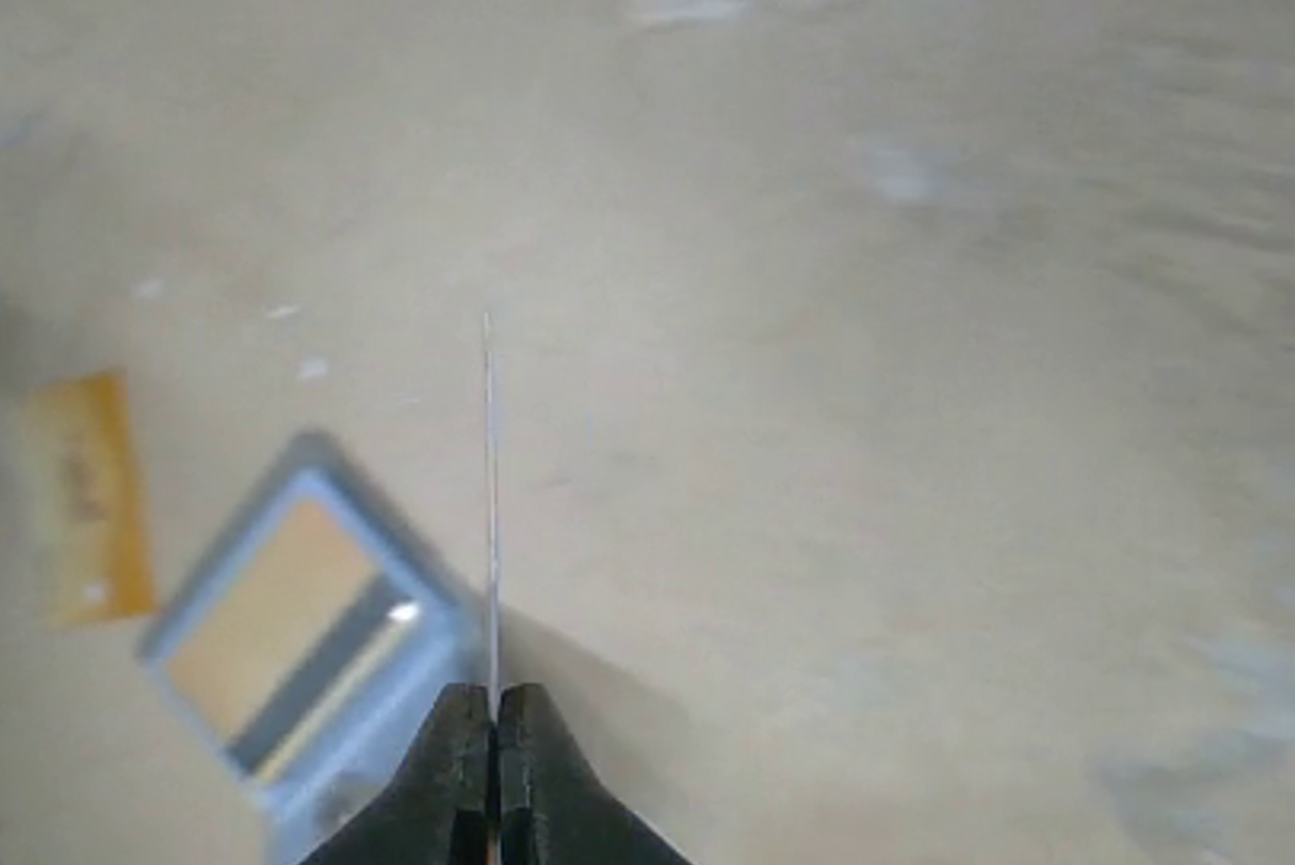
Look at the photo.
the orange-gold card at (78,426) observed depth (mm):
441
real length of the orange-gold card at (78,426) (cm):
8.6
